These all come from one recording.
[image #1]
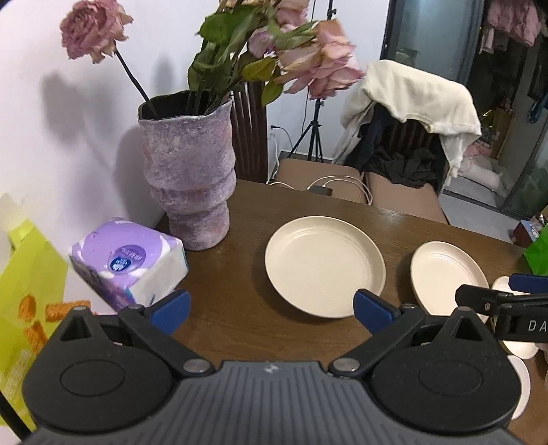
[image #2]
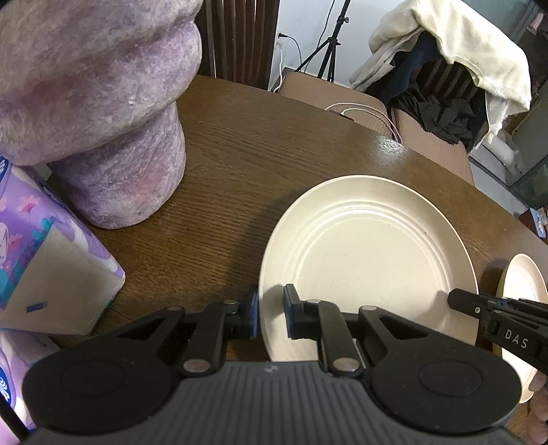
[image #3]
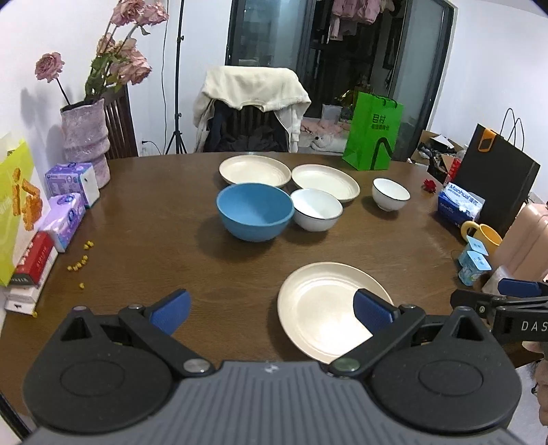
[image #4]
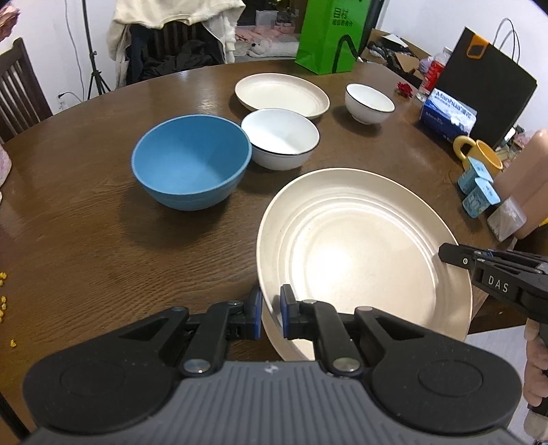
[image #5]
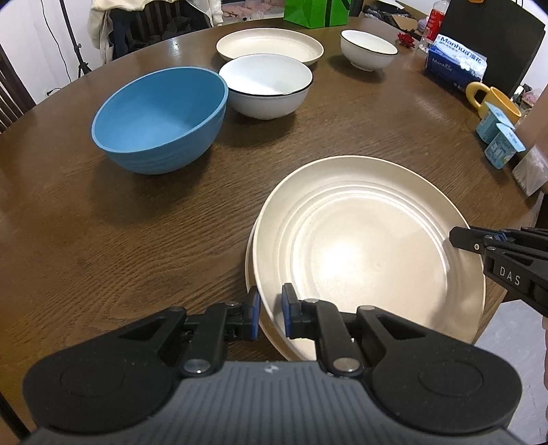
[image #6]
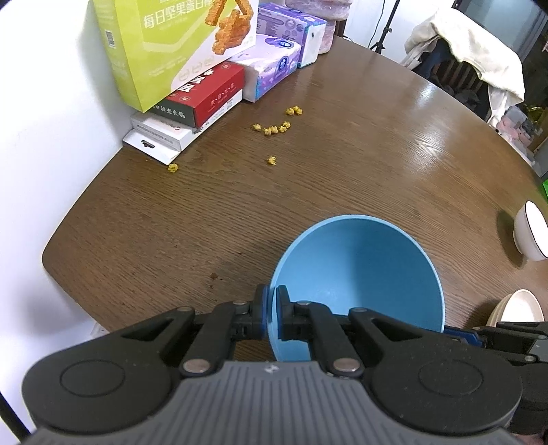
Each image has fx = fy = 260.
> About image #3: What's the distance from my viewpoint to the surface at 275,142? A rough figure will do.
1535 mm
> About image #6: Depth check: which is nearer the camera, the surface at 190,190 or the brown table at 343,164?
the surface at 190,190
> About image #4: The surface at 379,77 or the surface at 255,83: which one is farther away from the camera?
the surface at 379,77
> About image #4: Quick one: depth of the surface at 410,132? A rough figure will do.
538 mm
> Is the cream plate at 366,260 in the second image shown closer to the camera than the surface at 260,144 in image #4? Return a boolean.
true
